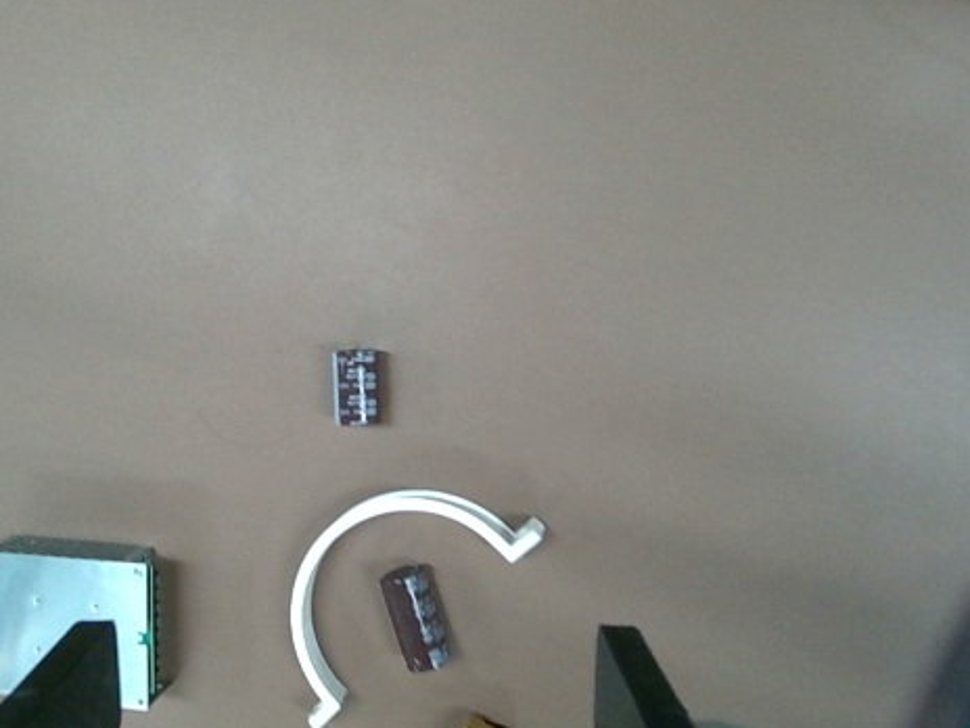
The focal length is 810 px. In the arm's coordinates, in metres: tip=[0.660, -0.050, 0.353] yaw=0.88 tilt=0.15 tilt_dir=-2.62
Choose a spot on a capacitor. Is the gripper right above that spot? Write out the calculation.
Capacitor: pixel (412, 599)
Spot straight below the gripper: (474, 439)
Offset right in the picture ≈ -0.038 m
Offset up in the picture ≈ -0.098 m
Picture right, in the arm's axes = (cos(yaw), sin(yaw)) = (cos(0.88), sin(0.88)) = (0.637, 0.771)
Picture up, in the arm's axes = (-sin(yaw), cos(yaw)) = (-0.771, 0.637)
Move = offset right · picture right + offset up · picture up = -0.038 · (0.637, 0.771) + (-0.098) · (-0.771, 0.637) = (0.051, -0.092) m
New position = tip + move = (0.660, -0.050) + (0.051, -0.092) = (0.711, -0.142) m
Distance to move = √(0.051² + (-0.092)²) = 0.105 m
Lined up (within 0.02 m)? 0.105 ≥ 0.02, so no
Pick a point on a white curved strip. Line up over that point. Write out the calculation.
White curved strip: pixel (511, 542)
Spot straight below the gripper: (474, 439)
Offset right in the picture ≈ 0.023 m
Offset up in the picture ≈ -0.061 m
Picture right, in the arm's axes = (cos(yaw), sin(yaw)) = (cos(0.88), sin(0.88)) = (0.637, 0.771)
Picture up, in the arm's axes = (-sin(yaw), cos(yaw)) = (-0.771, 0.637)
Move = offset right · picture right + offset up · picture up = 0.023 · (0.637, 0.771) + (-0.061) · (-0.771, 0.637) = (0.062, -0.021) m
New position = tip + move = (0.660, -0.050) + (0.062, -0.021) = (0.722, -0.071) m
Distance to move = √(0.062² + (-0.021)²) = 0.065 m
Lined up to begin with (within 0.02 m)? 0.065 ≥ 0.02, so no
